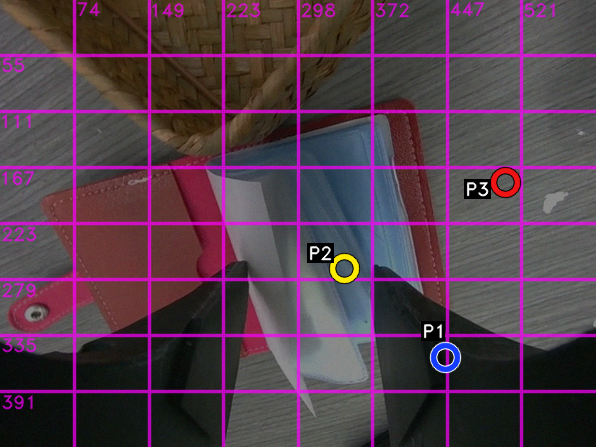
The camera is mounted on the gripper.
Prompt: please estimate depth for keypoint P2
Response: ~0.153 metres

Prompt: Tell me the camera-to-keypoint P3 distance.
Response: ~0.156 metres

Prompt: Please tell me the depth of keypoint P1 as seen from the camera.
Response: ~0.066 metres

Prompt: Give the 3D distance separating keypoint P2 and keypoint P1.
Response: ~0.088 metres

